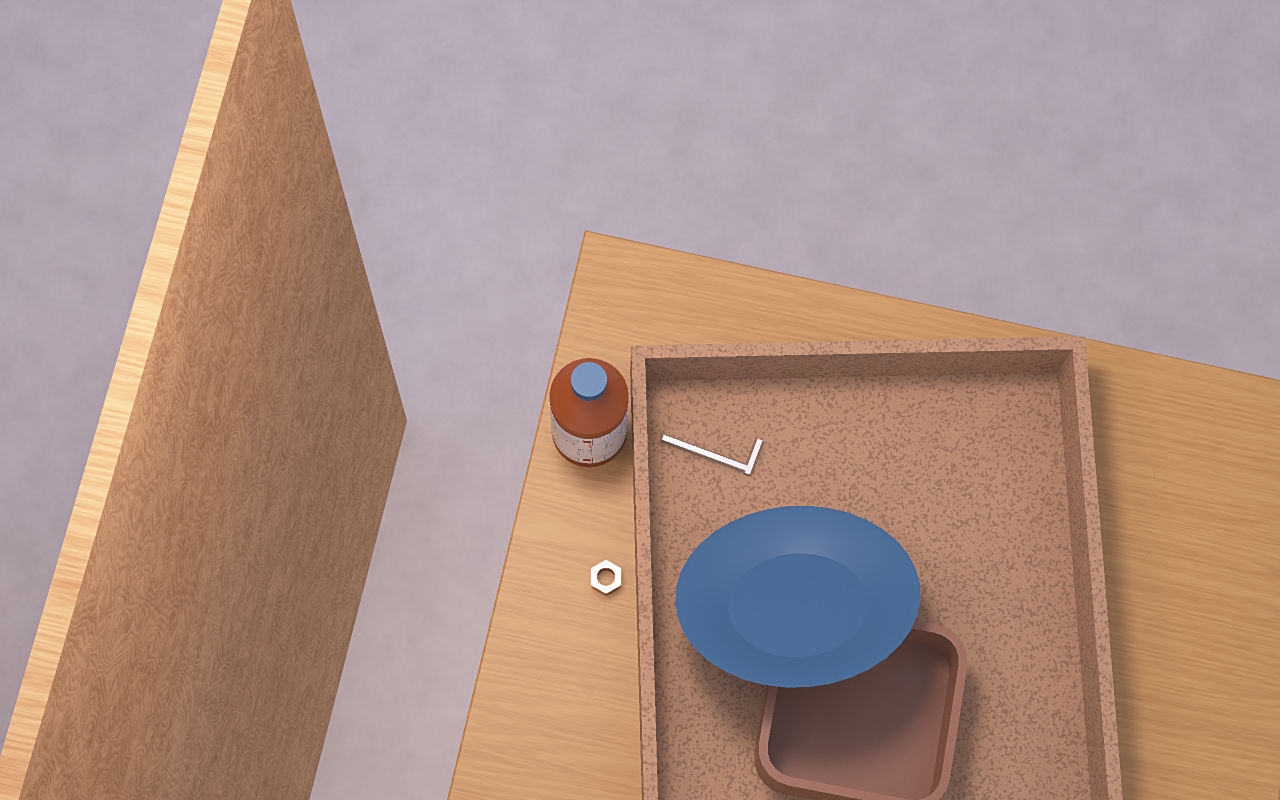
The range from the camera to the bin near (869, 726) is 2.11m.
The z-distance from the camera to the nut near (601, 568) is 2.13m.
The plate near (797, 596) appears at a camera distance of 2.08m.
